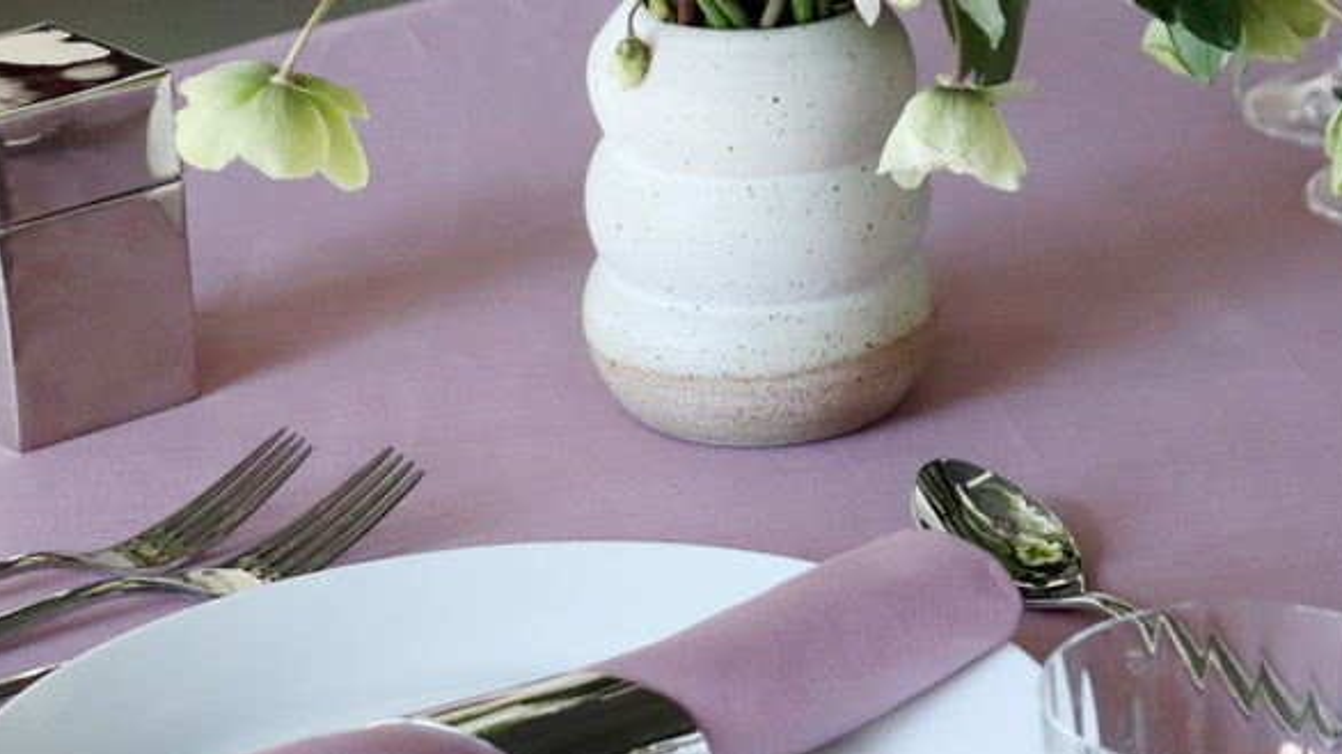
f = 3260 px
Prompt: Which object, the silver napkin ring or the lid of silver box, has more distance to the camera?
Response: the lid of silver box

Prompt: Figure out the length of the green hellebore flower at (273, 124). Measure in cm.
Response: approximately 4.3 cm

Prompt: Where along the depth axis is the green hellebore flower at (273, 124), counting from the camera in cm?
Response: approximately 76.3 cm

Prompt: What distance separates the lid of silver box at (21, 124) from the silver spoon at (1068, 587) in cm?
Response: approximately 28.0 cm

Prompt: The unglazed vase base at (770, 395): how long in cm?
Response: approximately 7.4 cm

